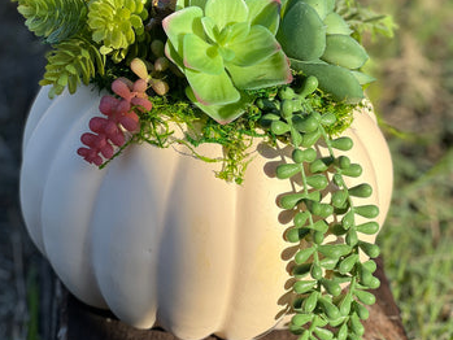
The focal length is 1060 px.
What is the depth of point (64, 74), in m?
0.532
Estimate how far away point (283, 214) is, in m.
0.536
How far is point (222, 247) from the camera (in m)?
0.540
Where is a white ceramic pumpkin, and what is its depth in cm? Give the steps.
Location: (169, 225)
Edges: (21, 196), (382, 222)
Span in pixels = √((382 − 21)² + (222 − 196)²) = 362 px
True span ≈ 18.7 cm
Depth = focal length × true span ÷ span in pixels = 1060 × 18.7 ÷ 362 = 54.8 cm
